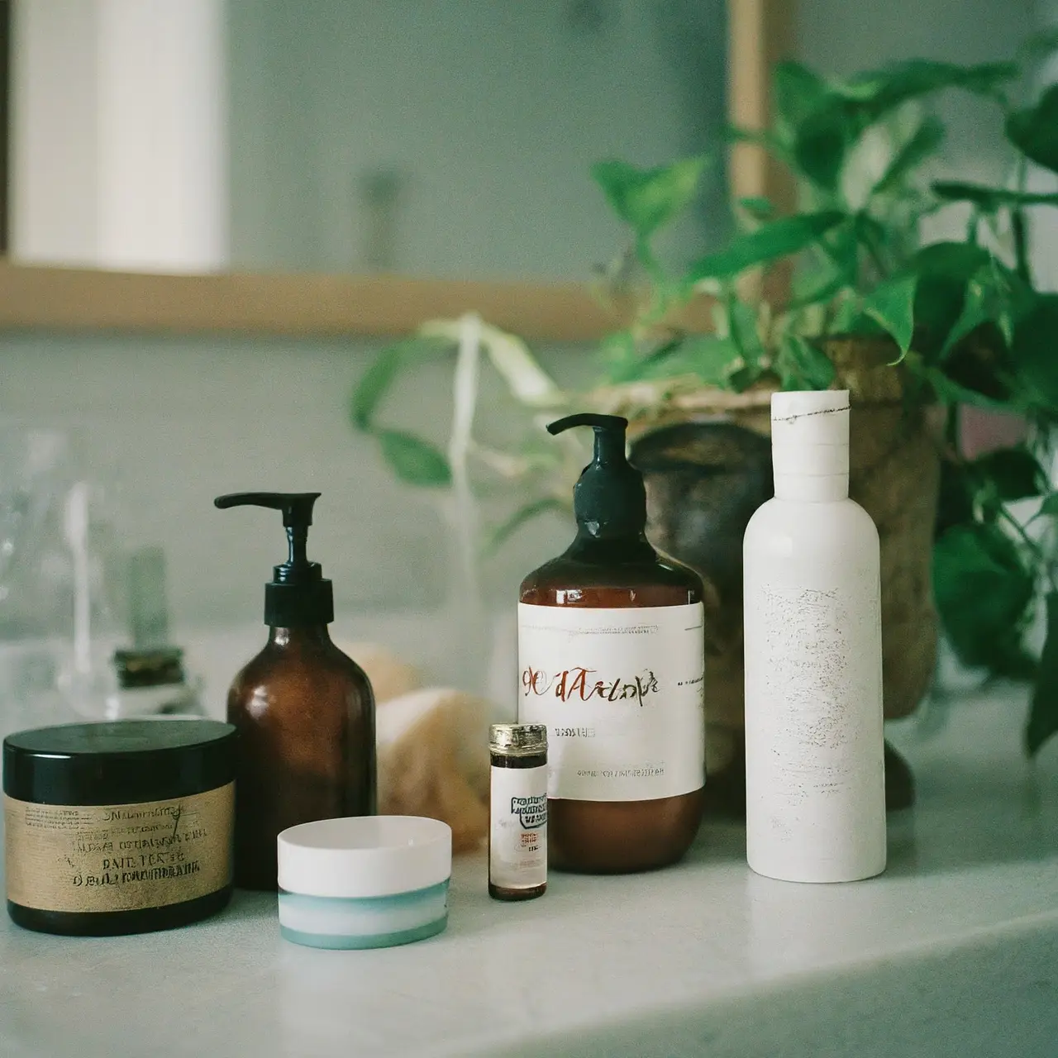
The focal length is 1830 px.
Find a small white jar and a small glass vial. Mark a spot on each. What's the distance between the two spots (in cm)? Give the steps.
Small white jar: pixel (364, 881), depth ~ 65.4 cm
Small glass vial: pixel (518, 811), depth ~ 70.5 cm
Offset across the image ~ 5.8 cm
Depth offset = 70.5 - 65.4 = 5.1 cm
Distance = sqrt(offset across the image**2 + depth offset**2) = sqrt(5.8**2 + 5.1**2) = 7.7 cm
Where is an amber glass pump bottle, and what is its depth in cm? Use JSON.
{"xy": [614, 677], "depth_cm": 72.4}
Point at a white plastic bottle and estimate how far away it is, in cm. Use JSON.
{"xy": [815, 657], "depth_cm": 71.6}
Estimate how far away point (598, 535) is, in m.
0.74
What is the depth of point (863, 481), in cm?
81.3
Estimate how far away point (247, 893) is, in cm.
72.9
